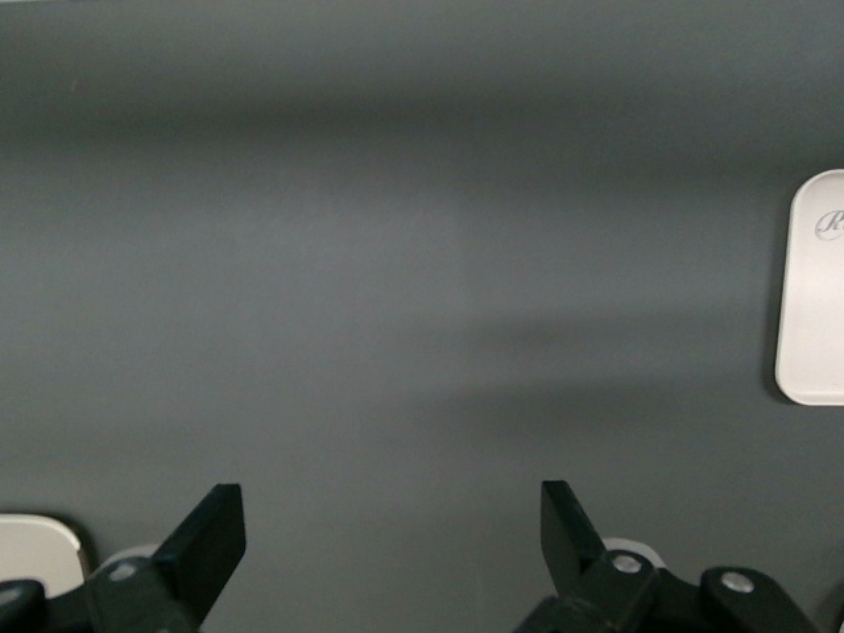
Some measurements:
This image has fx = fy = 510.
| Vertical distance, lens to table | 0.490 meters |
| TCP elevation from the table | 0.336 meters |
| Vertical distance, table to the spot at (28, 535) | 0.034 meters |
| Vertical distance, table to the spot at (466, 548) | 0.000 meters |
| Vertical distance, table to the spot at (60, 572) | 0.042 meters |
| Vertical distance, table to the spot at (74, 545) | 0.021 meters |
